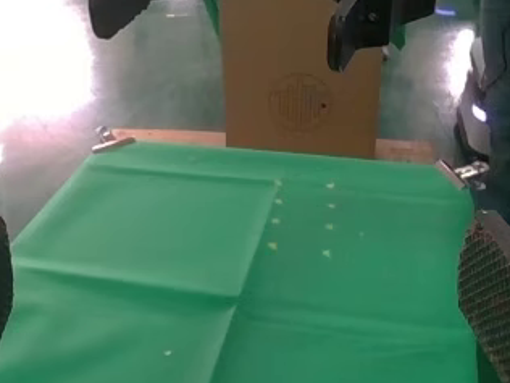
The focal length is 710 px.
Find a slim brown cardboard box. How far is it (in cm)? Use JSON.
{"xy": [299, 105], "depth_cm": 173.3}
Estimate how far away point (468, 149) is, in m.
2.381
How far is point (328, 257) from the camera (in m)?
0.902
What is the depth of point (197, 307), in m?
0.830
